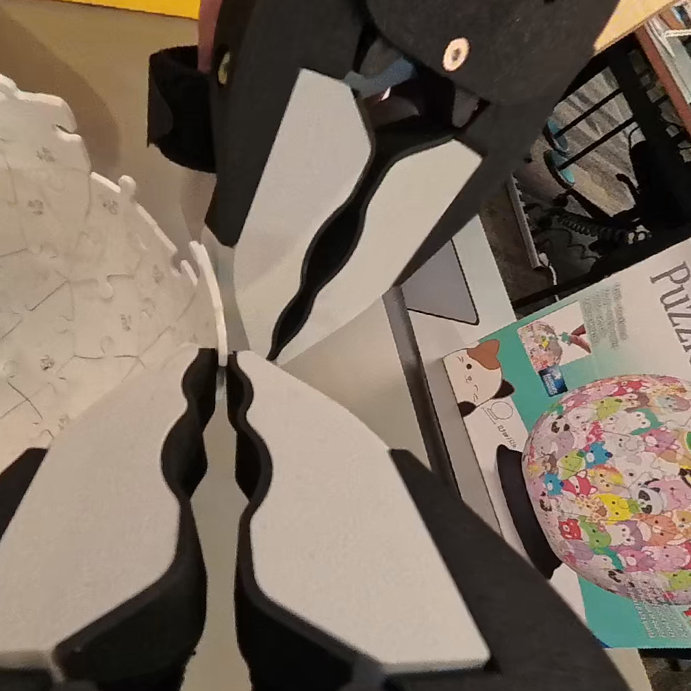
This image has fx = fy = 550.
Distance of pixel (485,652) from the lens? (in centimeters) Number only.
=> 6.6
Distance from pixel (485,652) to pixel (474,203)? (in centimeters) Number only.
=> 12.8
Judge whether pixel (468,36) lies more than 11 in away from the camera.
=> No
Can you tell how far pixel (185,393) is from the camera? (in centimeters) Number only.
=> 10.3
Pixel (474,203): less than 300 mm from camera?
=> Yes
